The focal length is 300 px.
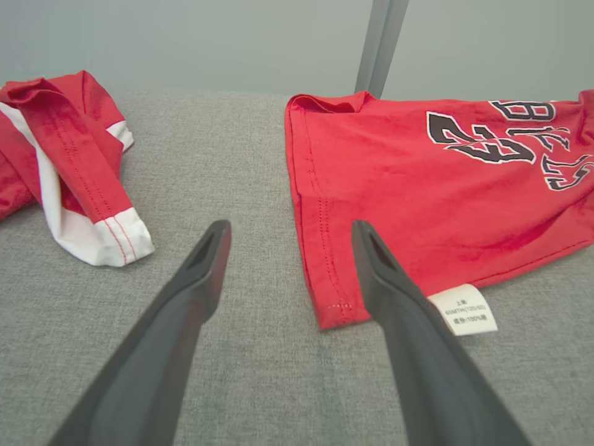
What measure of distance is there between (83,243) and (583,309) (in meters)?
0.29

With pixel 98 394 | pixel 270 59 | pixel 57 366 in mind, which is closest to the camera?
pixel 98 394

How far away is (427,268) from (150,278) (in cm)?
15.9

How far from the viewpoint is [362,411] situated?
135 mm

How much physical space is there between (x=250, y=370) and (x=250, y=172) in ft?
0.47

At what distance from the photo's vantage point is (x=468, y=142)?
28.6 cm

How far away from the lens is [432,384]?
0.06 m

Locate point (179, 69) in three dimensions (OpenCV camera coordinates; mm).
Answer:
(-250, -326, 619)

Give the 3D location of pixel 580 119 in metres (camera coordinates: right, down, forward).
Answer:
(0.311, -0.113, 0.331)

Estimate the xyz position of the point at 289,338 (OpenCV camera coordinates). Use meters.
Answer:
(-0.004, 0.057, 0.152)

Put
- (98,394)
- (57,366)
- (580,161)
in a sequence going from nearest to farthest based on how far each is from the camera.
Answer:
(98,394) < (57,366) < (580,161)

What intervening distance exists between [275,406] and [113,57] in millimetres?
721

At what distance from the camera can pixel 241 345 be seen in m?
0.15

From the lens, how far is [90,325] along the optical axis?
14.4cm

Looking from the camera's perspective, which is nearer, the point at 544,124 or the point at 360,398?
the point at 360,398

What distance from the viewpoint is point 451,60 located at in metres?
0.65

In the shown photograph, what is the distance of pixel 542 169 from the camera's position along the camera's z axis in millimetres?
275

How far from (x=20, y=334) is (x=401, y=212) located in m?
0.23

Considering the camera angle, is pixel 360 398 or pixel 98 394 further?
pixel 360 398

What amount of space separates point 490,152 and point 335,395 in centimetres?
25.1

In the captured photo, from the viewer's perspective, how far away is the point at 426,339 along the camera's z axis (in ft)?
0.23

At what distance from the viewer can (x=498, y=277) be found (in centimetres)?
18.1

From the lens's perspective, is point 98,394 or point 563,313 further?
point 563,313
